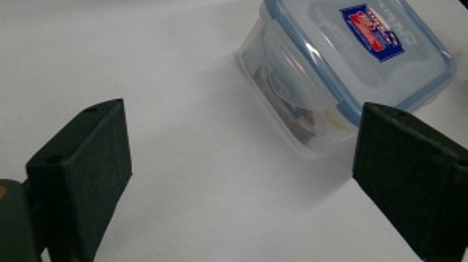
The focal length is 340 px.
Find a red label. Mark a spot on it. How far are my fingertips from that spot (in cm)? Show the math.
Where the fingertips would meet: pixel (235, 117), depth ~ 10.8 cm
Red label: pixel (372, 32), depth ~ 18.9 cm
Ahead = object depth - fingertip depth = 18.9 - 10.8 = 8.1 cm
Right of the fingertips ~ 8.1 cm
Down from the fingertips ~ -5.1 cm
Distance = sqrt(ahead**2 + right**2 + down**2) = sqrt(8.1**2 + 8.1**2 + (-5.1)**2) = 12.5 cm
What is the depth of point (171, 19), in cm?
20.5
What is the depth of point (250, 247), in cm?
15.6
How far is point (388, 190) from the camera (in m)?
0.093
